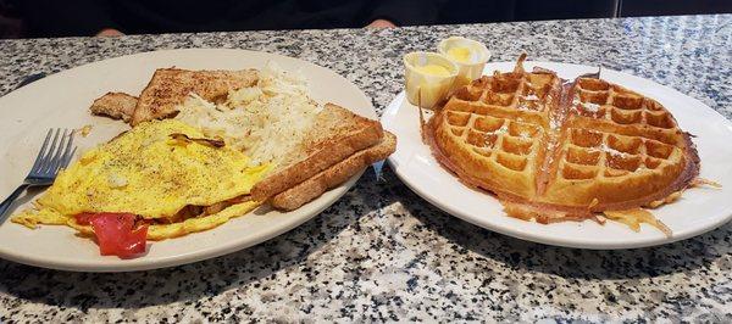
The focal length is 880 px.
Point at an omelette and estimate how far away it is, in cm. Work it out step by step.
Location: (151, 183)
Endpoints: (12, 219), (269, 166)
Size in pixels = sqrt((269 - 12)^2 + (219 - 166)^2) = 262 px
Actual size: about 16.4 cm
Distance from the camera = focal length * actual size / size in pixels = 880 * 16.4 / 262 = 55.1 cm
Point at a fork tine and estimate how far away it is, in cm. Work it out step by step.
Location: (57, 154)
Endpoints: (50, 173), (67, 129)
Size in pixels = sqrt((67 - 50)^2 + (173 - 129)^2) = 47 px
Actual size: about 3.2 cm
Distance from the camera = focal length * actual size / size in pixels = 880 * 3.2 / 47 = 59.9 cm
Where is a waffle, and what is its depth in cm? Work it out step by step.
Location: (560, 145)
Endpoints: (428, 126), (697, 165)
Size in pixels = sqrt((697 - 428)^2 + (165 - 126)^2) = 272 px
Actual size: about 18.7 cm
Distance from the camera = focal length * actual size / size in pixels = 880 * 18.7 / 272 = 60.5 cm
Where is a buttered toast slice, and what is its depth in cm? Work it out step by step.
Location: (321, 149)
Endpoints: (251, 196), (367, 118)
Size in pixels = sqrt((367 - 251)^2 + (196 - 118)^2) = 140 px
Actual size: about 9.0 cm
Distance from the camera = focal length * actual size / size in pixels = 880 * 9.0 / 140 = 56.6 cm
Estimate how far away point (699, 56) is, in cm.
80.6
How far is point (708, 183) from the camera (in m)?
0.566
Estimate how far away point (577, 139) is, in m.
0.622
